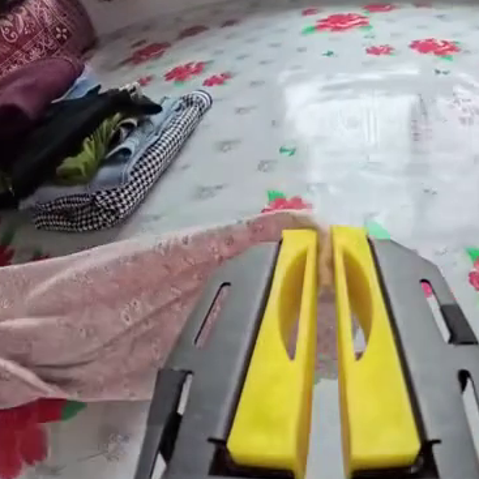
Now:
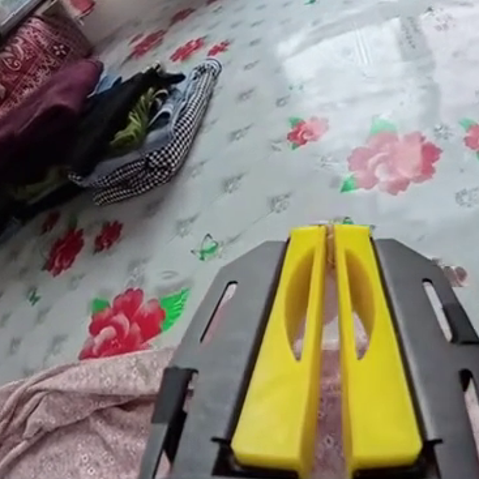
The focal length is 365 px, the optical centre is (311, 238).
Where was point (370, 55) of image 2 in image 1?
[378, 134]
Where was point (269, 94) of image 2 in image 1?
[255, 152]
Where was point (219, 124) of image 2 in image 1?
[190, 172]
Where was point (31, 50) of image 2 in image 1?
[33, 25]
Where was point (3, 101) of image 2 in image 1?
out of view
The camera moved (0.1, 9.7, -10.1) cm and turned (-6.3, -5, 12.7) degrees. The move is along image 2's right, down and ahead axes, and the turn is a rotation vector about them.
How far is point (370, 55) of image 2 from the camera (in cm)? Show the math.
In image 1: (378, 134)
Lens distortion: too large to triangulate
Depth: about 69.2 cm
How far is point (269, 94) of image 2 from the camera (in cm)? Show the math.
In image 1: (255, 152)
Lens distortion: too large to triangulate
Depth: about 73.2 cm
